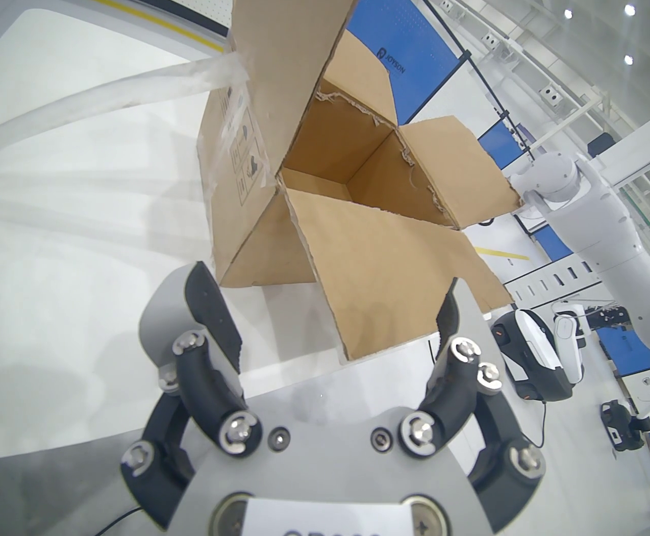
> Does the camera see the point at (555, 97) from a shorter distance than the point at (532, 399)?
no
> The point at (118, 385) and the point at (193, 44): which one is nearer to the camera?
the point at (118, 385)
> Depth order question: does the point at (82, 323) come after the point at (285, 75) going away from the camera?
yes
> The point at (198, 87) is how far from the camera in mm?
192 millimetres.
